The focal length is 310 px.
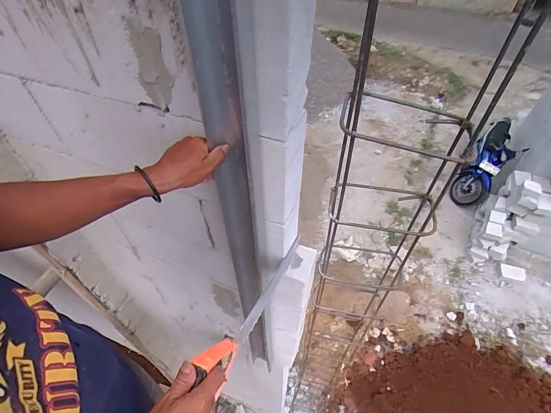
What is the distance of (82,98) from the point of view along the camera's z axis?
57.6cm

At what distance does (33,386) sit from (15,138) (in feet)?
2.599

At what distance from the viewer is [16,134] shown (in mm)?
788

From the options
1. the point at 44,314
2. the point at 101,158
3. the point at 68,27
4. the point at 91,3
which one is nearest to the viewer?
the point at 44,314

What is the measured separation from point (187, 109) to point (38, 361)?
364 mm

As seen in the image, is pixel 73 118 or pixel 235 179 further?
pixel 73 118

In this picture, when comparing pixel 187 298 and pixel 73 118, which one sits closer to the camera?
pixel 73 118

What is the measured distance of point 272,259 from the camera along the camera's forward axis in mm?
712

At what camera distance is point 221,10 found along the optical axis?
0.335 meters

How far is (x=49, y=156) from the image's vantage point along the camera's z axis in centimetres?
80.7

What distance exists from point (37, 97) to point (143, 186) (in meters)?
0.412

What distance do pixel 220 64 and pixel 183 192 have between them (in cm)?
33.3

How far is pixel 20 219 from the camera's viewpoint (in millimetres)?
378

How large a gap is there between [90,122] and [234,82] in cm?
38.5

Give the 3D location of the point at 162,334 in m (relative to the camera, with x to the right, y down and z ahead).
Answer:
(-0.673, 0.766, 1.877)

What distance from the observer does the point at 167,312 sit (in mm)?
1487

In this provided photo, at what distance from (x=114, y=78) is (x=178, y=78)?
0.129 meters

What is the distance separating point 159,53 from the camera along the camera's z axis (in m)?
0.432

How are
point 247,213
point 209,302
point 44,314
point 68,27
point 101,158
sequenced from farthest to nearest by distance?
point 209,302 > point 101,158 > point 247,213 > point 68,27 > point 44,314

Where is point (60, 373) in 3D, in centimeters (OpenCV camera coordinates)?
(-19.1, 14.8, 27.8)

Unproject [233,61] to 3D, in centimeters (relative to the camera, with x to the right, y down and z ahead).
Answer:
(-5.1, -17.4, 37.6)

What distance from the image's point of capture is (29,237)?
15.21 inches

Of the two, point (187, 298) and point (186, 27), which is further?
point (187, 298)
